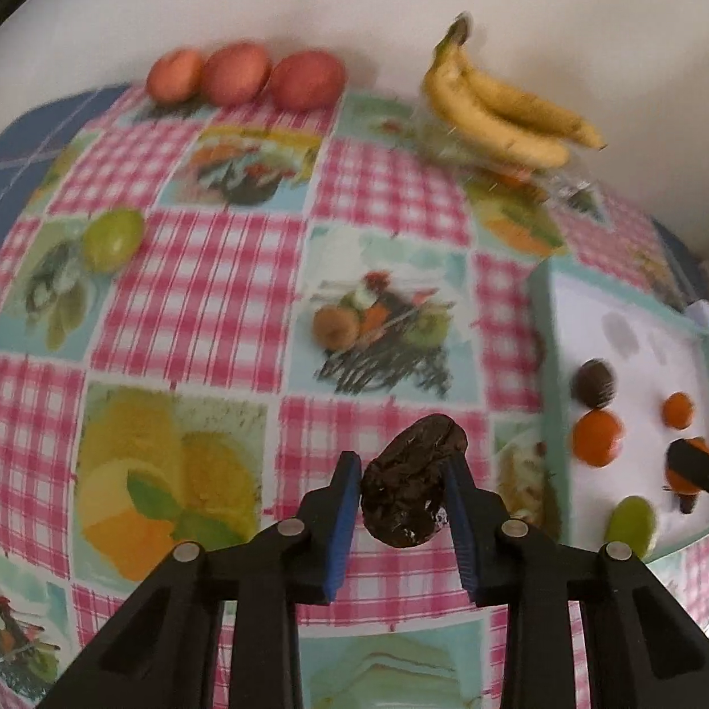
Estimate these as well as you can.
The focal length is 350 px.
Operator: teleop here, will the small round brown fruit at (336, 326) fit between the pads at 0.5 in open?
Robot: no
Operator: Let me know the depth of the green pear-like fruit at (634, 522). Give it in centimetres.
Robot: The depth is 19 cm.
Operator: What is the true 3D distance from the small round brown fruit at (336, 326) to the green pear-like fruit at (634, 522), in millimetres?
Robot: 235 mm
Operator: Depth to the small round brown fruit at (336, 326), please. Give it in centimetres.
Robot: The camera is 18 cm from the small round brown fruit at (336, 326).
